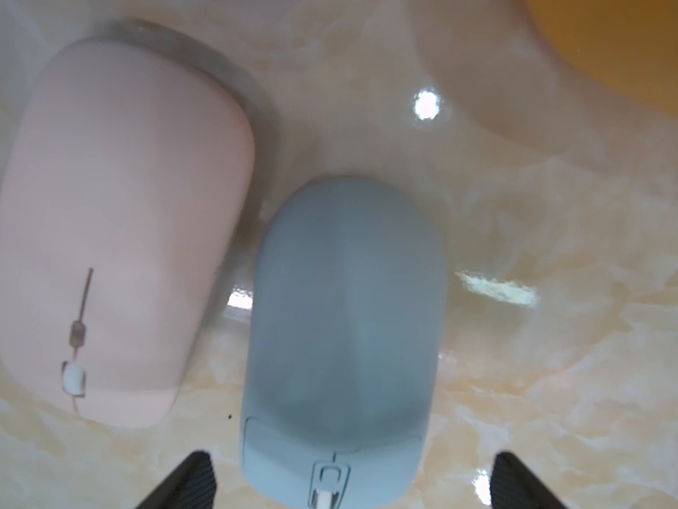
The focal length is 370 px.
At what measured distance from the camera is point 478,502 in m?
0.146

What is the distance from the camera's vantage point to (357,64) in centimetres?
10.3

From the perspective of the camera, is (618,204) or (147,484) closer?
(618,204)

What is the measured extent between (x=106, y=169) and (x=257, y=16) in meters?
0.053

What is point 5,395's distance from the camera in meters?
0.136

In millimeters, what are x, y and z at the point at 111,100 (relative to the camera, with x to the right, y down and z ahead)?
(-52, -33, 88)

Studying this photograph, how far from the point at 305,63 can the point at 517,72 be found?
0.194 feet

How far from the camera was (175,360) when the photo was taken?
10.6cm

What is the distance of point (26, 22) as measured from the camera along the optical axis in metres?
0.102

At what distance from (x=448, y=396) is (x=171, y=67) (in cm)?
12.7

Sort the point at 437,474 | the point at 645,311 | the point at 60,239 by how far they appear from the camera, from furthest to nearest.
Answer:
the point at 437,474
the point at 645,311
the point at 60,239

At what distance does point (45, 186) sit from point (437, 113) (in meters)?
0.101

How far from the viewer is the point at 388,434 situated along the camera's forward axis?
99 millimetres

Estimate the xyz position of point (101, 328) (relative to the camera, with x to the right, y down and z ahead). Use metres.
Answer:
(-0.063, 0.019, 0.100)

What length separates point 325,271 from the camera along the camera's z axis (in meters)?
0.094

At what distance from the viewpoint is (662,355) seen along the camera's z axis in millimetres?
125

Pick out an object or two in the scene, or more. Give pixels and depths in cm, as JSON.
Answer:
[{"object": "mouse", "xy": [338, 341], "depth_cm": 9.4}]

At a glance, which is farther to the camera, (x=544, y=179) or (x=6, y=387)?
(x=6, y=387)
